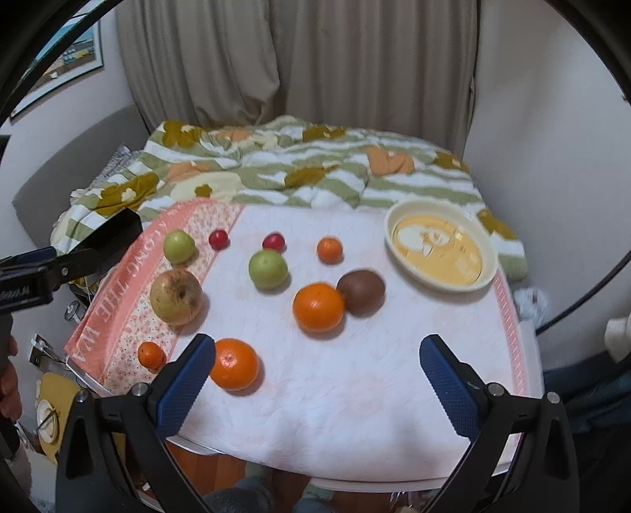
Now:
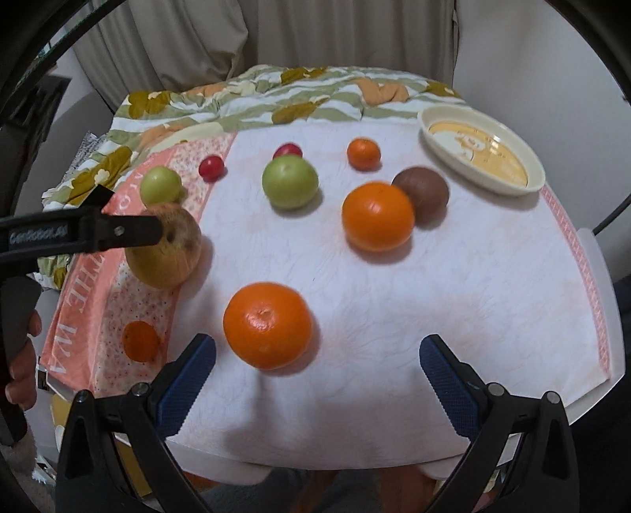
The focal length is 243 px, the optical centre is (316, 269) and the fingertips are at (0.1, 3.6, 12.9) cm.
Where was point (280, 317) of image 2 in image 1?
[238, 362]
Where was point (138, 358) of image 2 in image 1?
[146, 366]
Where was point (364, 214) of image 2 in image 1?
[306, 307]
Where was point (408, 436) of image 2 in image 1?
[307, 455]
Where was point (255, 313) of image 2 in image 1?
[224, 356]
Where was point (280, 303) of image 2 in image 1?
[240, 353]
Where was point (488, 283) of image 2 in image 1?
[399, 365]
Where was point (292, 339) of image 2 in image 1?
[243, 376]
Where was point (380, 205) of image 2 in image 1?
[318, 302]
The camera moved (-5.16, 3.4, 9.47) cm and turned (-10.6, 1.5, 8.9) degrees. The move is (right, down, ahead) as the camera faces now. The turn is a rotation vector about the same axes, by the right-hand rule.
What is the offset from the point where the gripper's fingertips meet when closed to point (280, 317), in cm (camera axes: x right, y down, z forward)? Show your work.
Same point in image 1: (238, 362)
Lens distortion: too large to triangulate
Depth ≈ 13.8 cm
Right of the camera = (x - centre x) · depth / focal length = (280 - 316) · 13.8 / 243 = -2.0 cm
Down from the camera = (y - centre y) · depth / focal length = (317 - 269) · 13.8 / 243 = 2.7 cm
Offset = (right, down, depth) - fingertips = (-2.0, 2.7, 13.8) - (0.1, 3.6, 12.9) = (-2.1, -0.9, 0.9) cm
Between the fingers? maybe
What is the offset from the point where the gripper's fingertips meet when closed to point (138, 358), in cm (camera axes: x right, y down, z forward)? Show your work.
Same point in image 1: (146, 366)
Lens distortion: too large to triangulate
Depth ≈ 15.0 cm
Right of the camera ≈ -14.7 cm
Down from the camera ≈ 7.4 cm
Offset = (right, down, depth) - fingertips = (-14.7, 7.4, 15.0) - (0.1, 3.6, 12.9) = (-14.8, 3.8, 2.1) cm
Between the fingers? no
